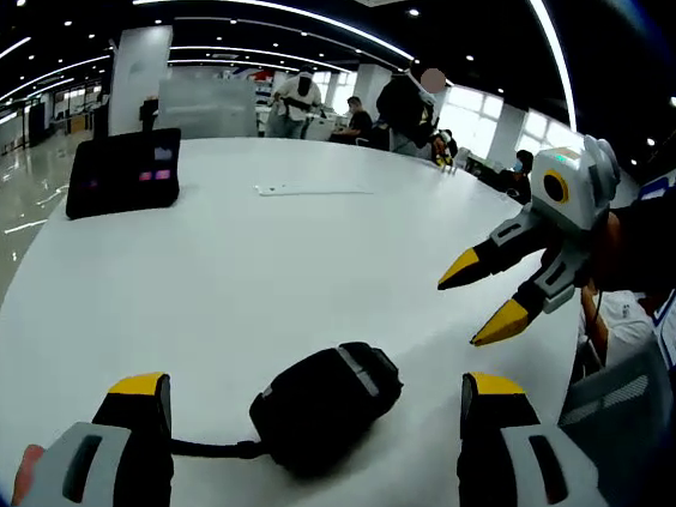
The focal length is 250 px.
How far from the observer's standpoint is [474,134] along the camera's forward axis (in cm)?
478.8

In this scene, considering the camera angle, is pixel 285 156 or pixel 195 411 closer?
pixel 195 411

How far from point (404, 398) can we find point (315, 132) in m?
3.396

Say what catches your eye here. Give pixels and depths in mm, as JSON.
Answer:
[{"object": "black tape measure", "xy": [327, 406], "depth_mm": 98}]

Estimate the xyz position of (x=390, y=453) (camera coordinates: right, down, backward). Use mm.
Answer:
(43, 152, -147)

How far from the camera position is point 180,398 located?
14.1 cm

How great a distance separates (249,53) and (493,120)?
5.910 meters

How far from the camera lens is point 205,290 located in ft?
0.786

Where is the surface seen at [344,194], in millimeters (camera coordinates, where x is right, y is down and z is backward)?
(16, -135, -575)

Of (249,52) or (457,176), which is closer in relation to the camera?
(457,176)

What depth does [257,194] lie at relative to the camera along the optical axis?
469mm

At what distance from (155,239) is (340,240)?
277mm

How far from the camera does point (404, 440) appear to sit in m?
0.158

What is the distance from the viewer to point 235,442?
12.8cm

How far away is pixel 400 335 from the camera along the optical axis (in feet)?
0.838

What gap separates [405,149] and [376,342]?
5.006ft

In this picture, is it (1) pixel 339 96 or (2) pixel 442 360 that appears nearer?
(2) pixel 442 360

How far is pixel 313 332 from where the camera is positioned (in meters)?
0.234
